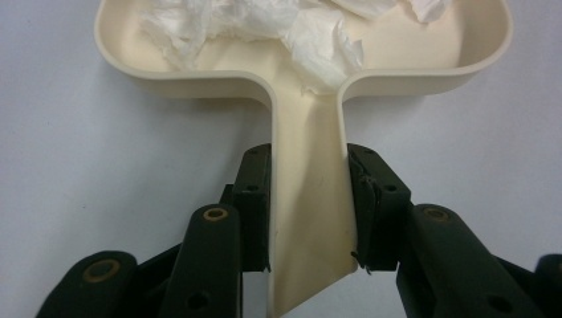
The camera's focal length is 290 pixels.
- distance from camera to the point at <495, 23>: 105 mm
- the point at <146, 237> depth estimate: 142 mm
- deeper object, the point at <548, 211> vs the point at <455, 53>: the point at <548, 211>
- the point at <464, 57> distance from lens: 118 mm
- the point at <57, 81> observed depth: 153 mm
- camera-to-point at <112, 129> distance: 149 mm
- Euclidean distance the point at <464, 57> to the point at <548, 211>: 94 mm
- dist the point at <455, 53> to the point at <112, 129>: 167 mm
